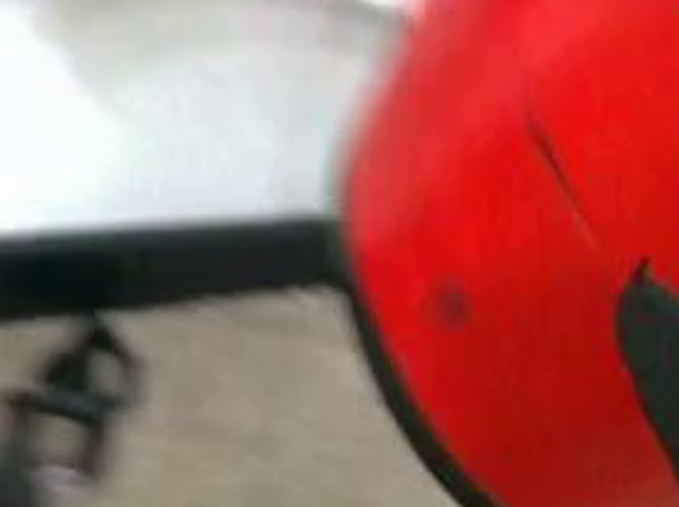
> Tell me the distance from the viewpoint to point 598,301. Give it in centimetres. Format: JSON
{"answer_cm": 23.3}
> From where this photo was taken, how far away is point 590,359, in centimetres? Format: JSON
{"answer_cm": 24.2}
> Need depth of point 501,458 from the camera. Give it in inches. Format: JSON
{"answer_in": 11.0}
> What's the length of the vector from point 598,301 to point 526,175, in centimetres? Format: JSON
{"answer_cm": 3.3}
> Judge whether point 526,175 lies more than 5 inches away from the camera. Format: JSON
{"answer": true}
